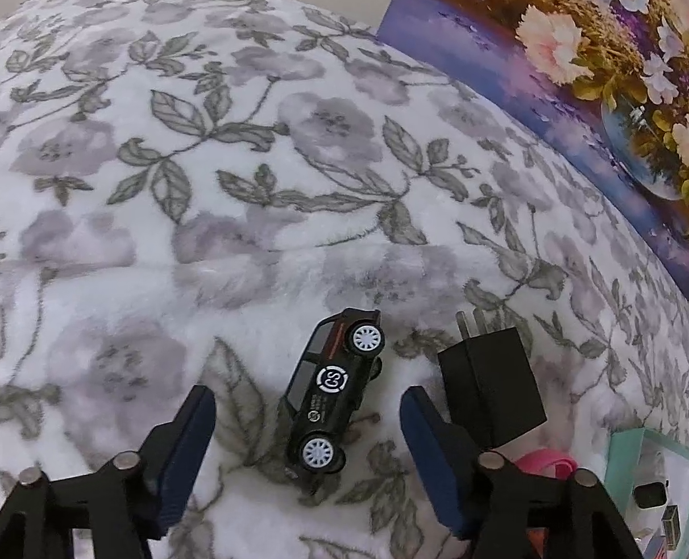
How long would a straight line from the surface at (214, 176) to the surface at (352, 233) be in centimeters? approx. 7.8 centimeters
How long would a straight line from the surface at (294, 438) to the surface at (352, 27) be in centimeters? approx. 35.1 centimeters
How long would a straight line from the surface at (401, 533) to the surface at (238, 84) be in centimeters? approx. 27.5 centimeters
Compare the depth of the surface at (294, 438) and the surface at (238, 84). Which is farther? the surface at (238, 84)
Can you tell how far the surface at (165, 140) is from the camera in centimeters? approx. 16.8 centimeters
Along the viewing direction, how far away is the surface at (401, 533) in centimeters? approx. 12.6 centimeters
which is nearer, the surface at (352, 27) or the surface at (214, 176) the surface at (214, 176)
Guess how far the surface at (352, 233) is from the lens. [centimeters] approx. 17.8 centimeters
